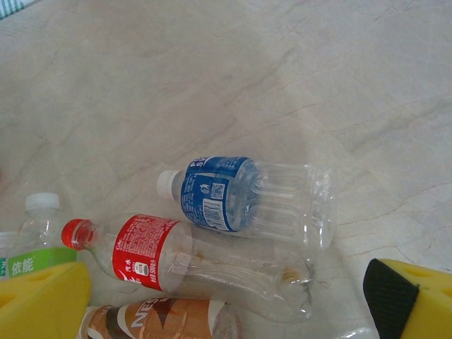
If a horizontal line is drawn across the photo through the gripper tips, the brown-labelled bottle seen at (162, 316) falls below it.
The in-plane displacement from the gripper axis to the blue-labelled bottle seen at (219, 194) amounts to 0.5 cm left and 3.9 cm down.
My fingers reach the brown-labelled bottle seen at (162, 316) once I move 4.9 cm left, 12.8 cm down and 7.7 cm forward.
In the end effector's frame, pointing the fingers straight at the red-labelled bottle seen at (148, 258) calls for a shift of 6.2 cm left and 9.0 cm down.
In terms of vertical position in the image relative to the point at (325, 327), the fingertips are further up.
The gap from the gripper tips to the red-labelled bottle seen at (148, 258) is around 14.8 cm.
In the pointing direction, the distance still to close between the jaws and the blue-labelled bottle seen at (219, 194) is 11.6 cm.
